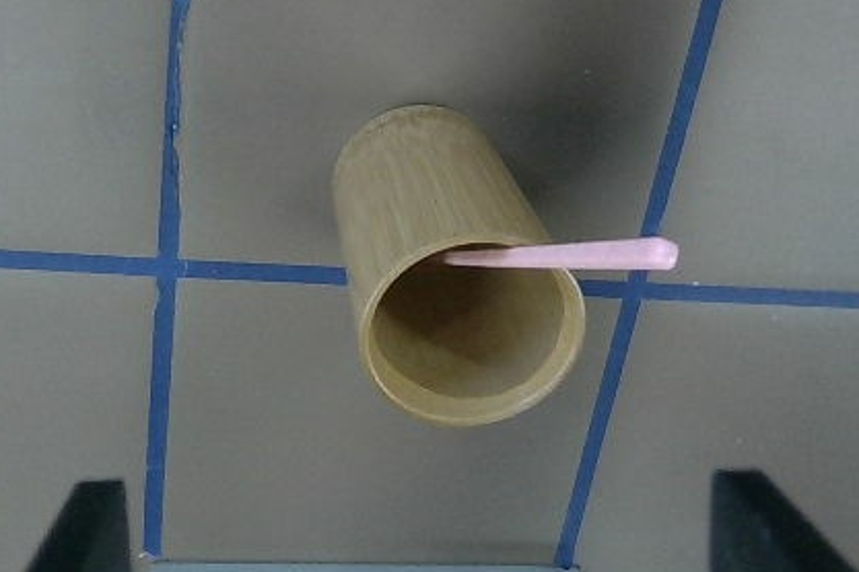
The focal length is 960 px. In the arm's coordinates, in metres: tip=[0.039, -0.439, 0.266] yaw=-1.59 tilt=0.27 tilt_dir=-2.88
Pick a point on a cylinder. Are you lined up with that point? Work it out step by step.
Cylinder: at (464, 344)
Spot straight below the gripper: (319, 55)
Offset right in the picture ≈ 0.050 m
Offset up in the picture ≈ -0.098 m
Picture right, in the arm's axes = (cos(yaw), sin(yaw)) = (cos(-1.59), sin(-1.59)) = (-0.019, -1.000)
Picture up, in the arm's axes = (-sin(yaw), cos(yaw)) = (1.000, -0.019)
Move = offset right · picture right + offset up · picture up = 0.050 · (-0.019, -1.000) + (-0.098) · (1.000, -0.019) = (-0.099, -0.048) m
Goal = tip + move = (0.039, -0.439) + (-0.099, -0.048) = (-0.060, -0.487) m
Distance to move = √((-0.099)² + (-0.048)²) = 0.110 m
Lined up (within 0.02 m)? 0.110 ≥ 0.02, so no
